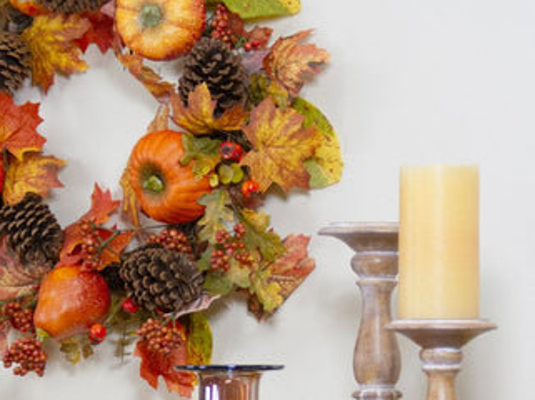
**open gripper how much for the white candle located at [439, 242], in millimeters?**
Approximately 72 millimeters.

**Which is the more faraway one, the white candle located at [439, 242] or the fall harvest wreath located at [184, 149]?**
The fall harvest wreath, it's more distant.

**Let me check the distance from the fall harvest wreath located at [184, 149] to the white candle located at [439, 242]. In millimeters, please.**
It's about 415 millimeters.

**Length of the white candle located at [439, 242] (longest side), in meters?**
That's around 0.141 meters.

